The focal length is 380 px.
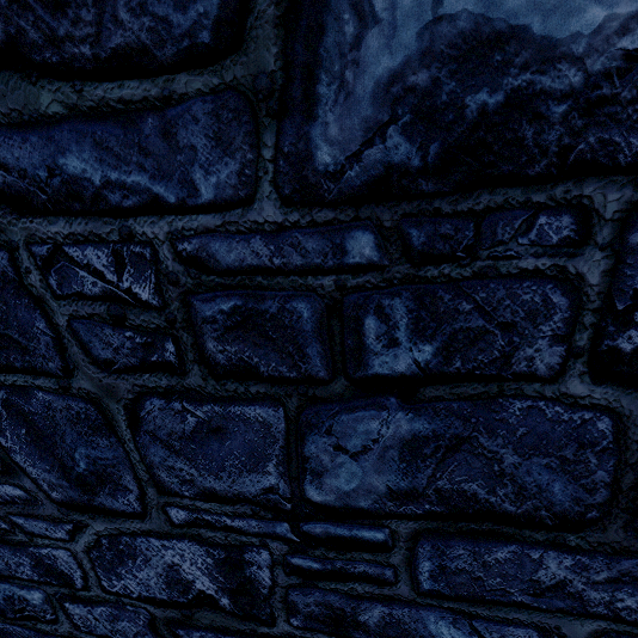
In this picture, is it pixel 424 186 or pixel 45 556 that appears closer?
pixel 424 186

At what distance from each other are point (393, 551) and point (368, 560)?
14cm

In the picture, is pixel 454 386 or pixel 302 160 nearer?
pixel 302 160

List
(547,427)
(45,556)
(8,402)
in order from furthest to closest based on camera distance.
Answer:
1. (45,556)
2. (8,402)
3. (547,427)

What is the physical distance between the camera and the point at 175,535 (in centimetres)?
194

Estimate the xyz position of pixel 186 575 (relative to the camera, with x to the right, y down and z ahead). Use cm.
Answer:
(-69, 134, 204)

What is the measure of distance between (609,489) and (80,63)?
7.33 ft

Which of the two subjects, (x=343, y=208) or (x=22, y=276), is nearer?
(x=343, y=208)

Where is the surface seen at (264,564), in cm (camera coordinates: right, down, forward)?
(-26, 118, 188)

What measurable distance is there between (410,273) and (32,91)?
137 cm

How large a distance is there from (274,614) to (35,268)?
2006mm

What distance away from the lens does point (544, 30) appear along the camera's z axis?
2.99 ft

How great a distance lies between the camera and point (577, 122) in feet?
3.18

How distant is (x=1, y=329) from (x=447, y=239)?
186cm

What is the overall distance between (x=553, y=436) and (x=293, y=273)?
41.0 inches

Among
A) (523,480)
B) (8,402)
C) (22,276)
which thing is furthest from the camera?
(8,402)

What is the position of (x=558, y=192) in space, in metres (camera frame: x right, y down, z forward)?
(0.65, -0.35, 1.04)

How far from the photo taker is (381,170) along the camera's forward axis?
1.11 metres

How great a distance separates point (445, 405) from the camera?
1354mm

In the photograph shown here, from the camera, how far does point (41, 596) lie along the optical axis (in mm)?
2454

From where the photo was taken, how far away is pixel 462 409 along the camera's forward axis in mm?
1345

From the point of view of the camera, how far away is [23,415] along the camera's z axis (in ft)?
6.04

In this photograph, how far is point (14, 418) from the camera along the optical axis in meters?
1.86
